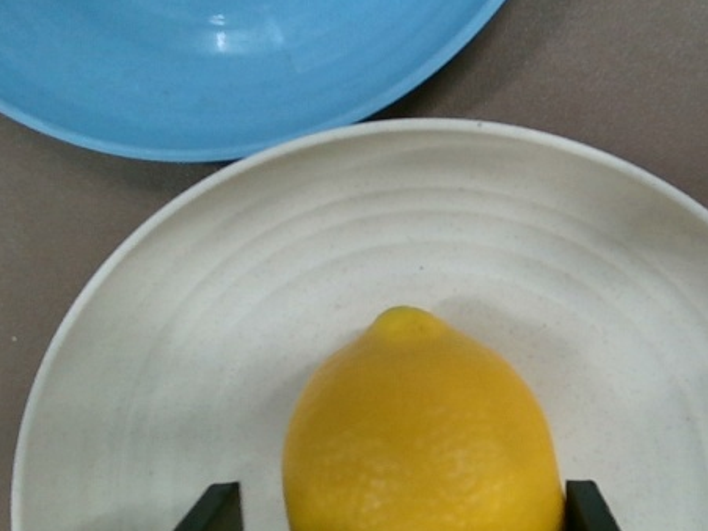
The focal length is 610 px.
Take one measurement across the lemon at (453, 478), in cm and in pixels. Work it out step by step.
Physical size ≈ 6.1 cm
Edges: (283, 478), (559, 478)
Size in the image = 559 - 283 = 276 px
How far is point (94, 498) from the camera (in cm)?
16.5
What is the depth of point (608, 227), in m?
0.153
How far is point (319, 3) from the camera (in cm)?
16.4
